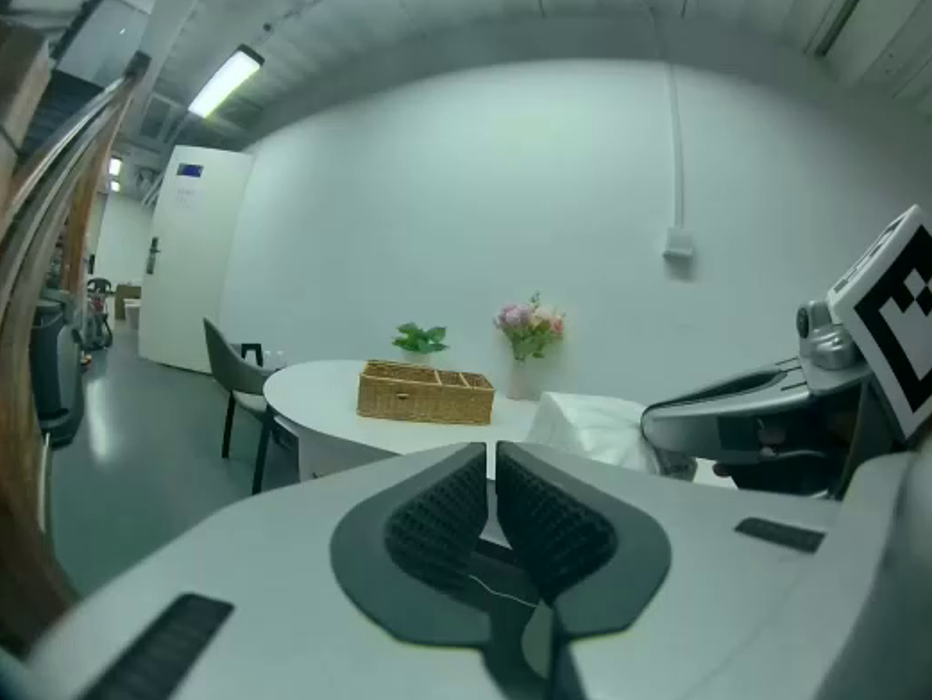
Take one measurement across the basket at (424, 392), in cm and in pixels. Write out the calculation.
Real size ≈ 30.7 cm
Edges: (356, 386), (491, 403)
Size in the image = √((491 - 356)² + (403 - 386)²) = 136 px
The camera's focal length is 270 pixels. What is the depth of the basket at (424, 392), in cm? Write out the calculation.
Distance from the camera = focal length · real size / size in the image = 270 · 30.7 / 136 = 60.9 cm
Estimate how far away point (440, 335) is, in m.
0.88
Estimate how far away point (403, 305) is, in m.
1.12
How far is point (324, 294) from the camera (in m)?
1.30
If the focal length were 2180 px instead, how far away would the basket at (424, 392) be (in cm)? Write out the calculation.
Distance from the camera = focal length · real size / size in the image = 2180 · 30.7 / 136 = 492.1 cm
